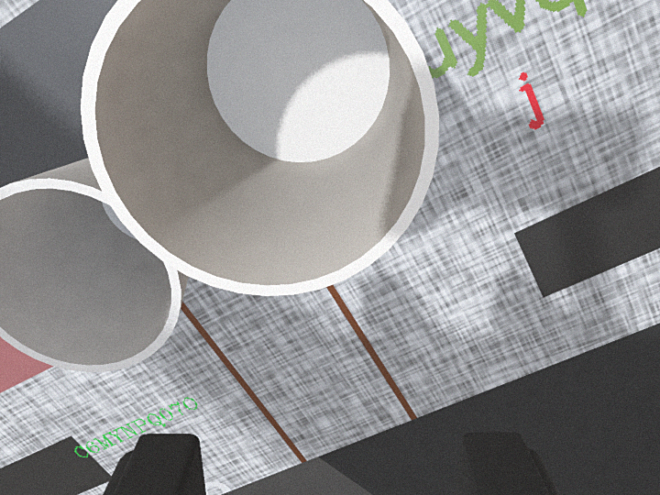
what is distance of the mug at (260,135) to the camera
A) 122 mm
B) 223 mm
B) 223 mm
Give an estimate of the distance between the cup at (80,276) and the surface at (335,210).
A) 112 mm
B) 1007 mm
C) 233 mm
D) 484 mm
A) 112 mm
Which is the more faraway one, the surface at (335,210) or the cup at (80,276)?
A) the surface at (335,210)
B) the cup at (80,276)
B) the cup at (80,276)
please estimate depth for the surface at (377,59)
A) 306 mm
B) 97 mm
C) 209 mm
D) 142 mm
C) 209 mm
